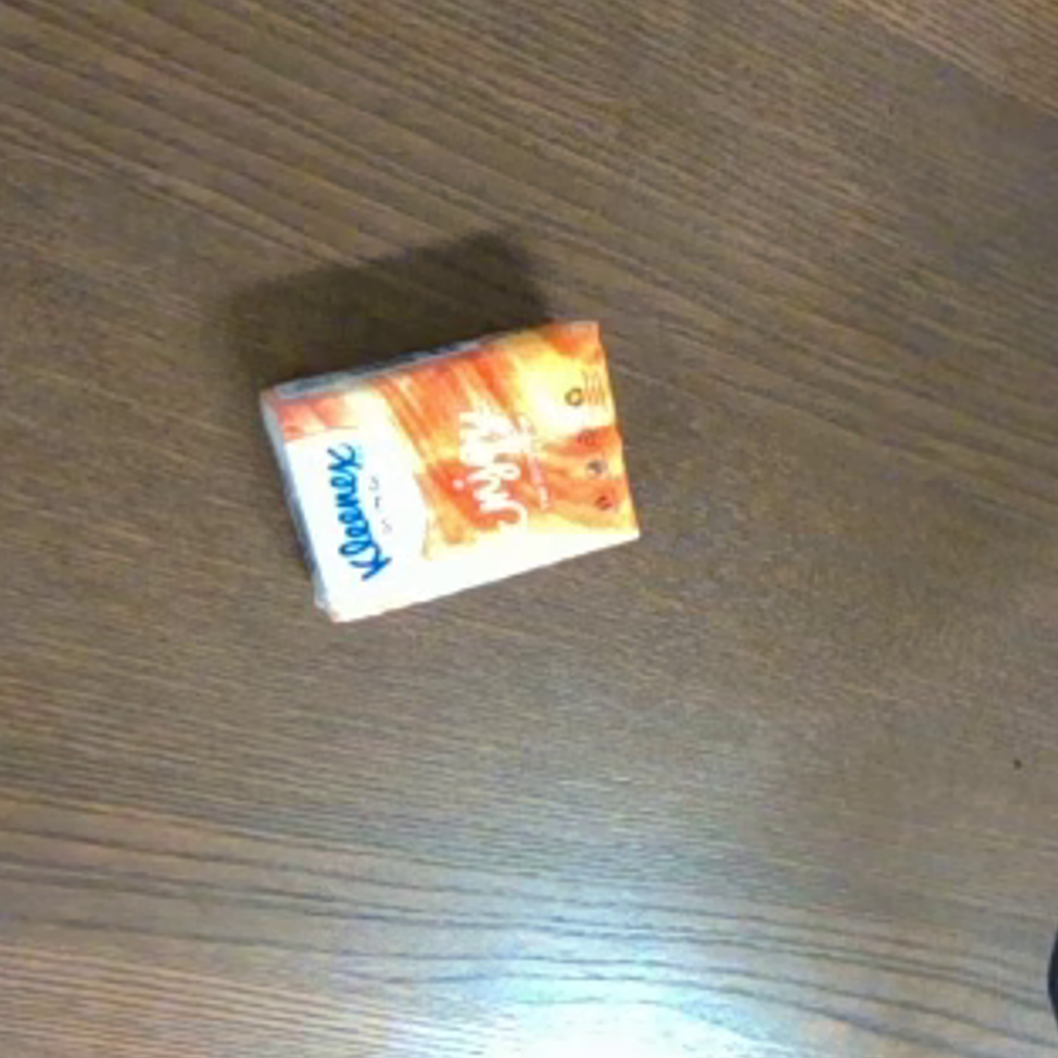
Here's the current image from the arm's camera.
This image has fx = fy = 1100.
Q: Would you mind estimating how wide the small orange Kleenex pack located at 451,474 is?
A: 5.1 cm
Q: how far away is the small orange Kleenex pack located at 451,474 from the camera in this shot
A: 24.1 cm
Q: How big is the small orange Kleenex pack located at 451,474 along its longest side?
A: 7.5 cm
